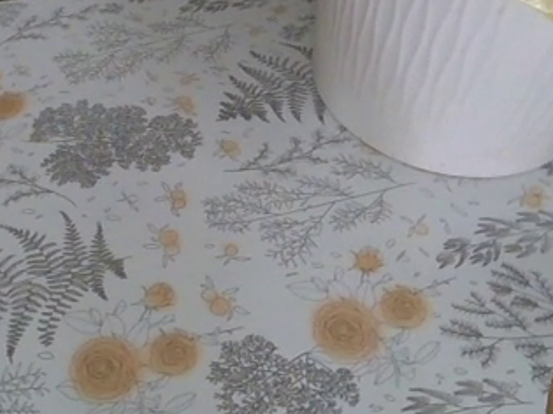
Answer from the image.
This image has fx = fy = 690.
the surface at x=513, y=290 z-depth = 467 millimetres.
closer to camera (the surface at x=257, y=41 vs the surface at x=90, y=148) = The surface at x=90, y=148.
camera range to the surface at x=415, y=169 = 523 millimetres.
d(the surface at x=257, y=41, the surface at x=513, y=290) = 290 millimetres.
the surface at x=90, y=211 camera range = 466 millimetres.
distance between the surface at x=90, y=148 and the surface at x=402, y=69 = 231 millimetres.
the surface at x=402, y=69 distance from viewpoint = 455 millimetres.
